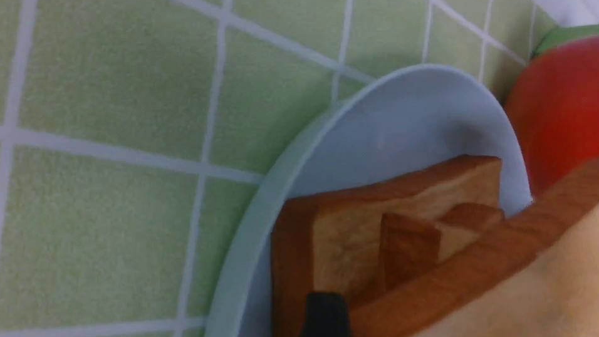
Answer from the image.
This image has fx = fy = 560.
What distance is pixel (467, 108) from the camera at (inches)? 8.6 in
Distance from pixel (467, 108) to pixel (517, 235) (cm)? 8.3 cm
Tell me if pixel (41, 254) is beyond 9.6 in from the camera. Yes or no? No
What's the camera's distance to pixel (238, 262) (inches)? 5.9 in
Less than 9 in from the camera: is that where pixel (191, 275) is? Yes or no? Yes
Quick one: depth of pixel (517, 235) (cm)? 14.6 cm
